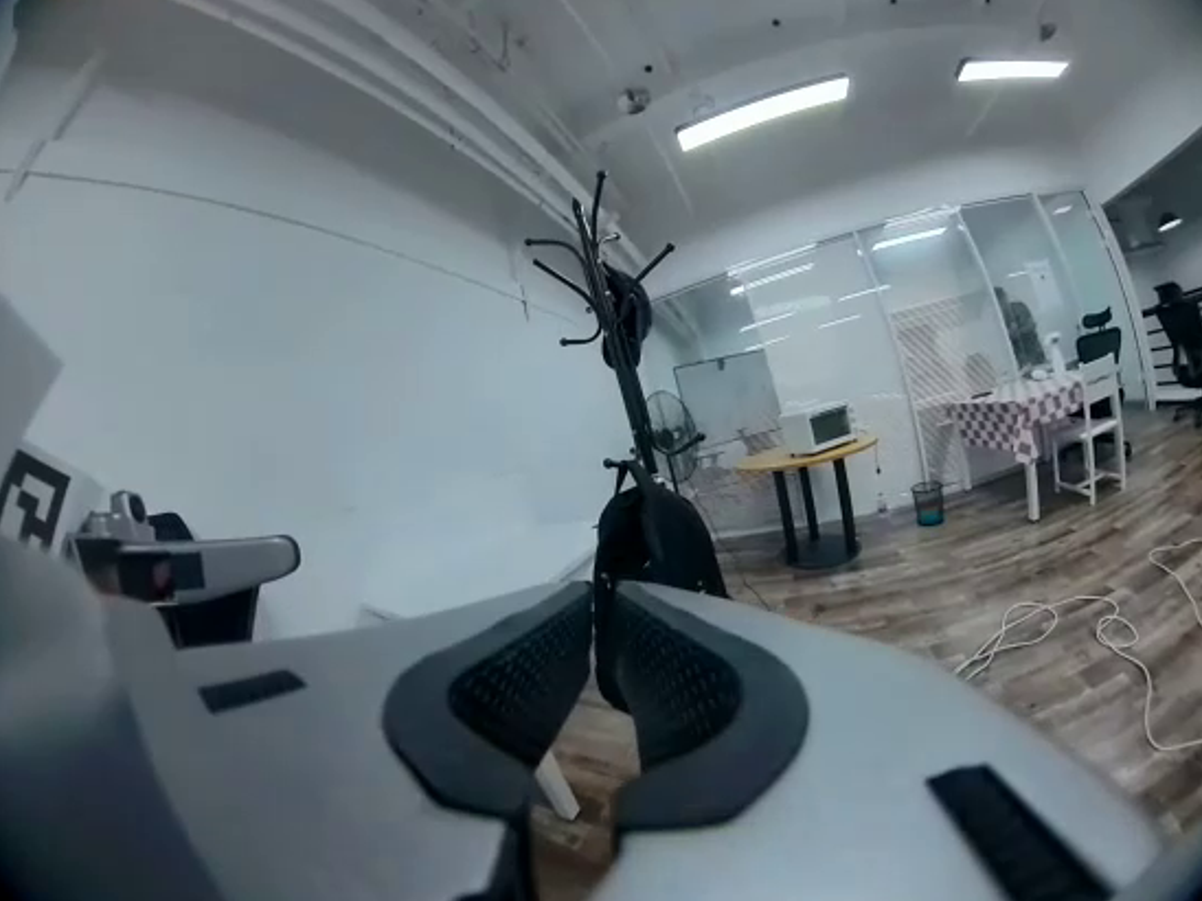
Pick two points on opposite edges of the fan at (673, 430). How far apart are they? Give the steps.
Physical size ≈ 78.6 cm
Edges: (655, 393), (694, 471)
Size in pixels = √((694 - 655)² + (471 - 393)²) = 87 px
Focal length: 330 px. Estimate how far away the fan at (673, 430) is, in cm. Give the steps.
Depth = focal length · physical size / size in pixels = 330 · 78.6 / 87 = 298.1 cm
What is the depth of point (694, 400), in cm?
332.7
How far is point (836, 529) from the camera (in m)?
2.23
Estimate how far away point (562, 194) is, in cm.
197.1
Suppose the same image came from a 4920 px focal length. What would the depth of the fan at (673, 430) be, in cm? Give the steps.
Depth = focal length · physical size / size in pixels = 4920 · 78.6 / 87 = 4445.0 cm
